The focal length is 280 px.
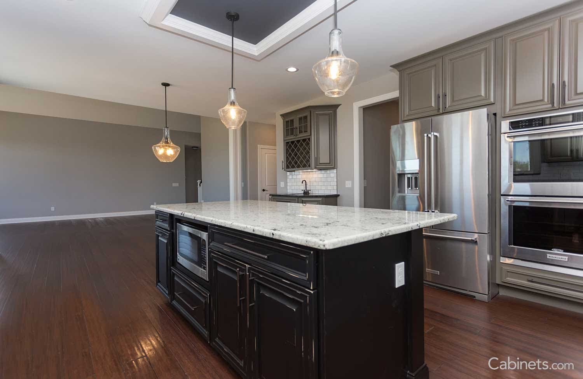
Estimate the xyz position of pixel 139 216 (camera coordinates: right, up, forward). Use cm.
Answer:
(-503, -89, 924)

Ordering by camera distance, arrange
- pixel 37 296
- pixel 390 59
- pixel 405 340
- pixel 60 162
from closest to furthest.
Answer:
1. pixel 405 340
2. pixel 37 296
3. pixel 390 59
4. pixel 60 162

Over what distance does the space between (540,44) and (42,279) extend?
5437 mm

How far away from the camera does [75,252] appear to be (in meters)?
4.43

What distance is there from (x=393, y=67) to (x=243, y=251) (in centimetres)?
303

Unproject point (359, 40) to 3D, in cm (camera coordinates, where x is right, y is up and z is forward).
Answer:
(71, 156, 291)

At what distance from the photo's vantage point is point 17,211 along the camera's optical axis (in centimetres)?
766

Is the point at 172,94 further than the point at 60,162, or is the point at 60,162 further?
the point at 60,162

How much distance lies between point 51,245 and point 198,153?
24.8 feet

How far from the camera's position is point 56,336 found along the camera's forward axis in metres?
2.00

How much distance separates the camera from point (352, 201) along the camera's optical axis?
4.52m

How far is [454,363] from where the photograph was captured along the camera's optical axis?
1663mm

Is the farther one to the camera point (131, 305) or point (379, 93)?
point (379, 93)

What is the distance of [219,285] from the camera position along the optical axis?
167 cm

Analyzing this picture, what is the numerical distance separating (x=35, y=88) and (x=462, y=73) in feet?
19.4

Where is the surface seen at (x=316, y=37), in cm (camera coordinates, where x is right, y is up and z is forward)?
(26, 155, 284)

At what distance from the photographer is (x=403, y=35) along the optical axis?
281 cm

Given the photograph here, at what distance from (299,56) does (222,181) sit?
4796 mm

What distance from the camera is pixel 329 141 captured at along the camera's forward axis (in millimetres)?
4750

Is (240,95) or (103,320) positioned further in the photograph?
(240,95)

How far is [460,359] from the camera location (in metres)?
1.69

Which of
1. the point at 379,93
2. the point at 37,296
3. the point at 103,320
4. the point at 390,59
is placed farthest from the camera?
the point at 379,93

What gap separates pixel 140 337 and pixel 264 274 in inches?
52.8
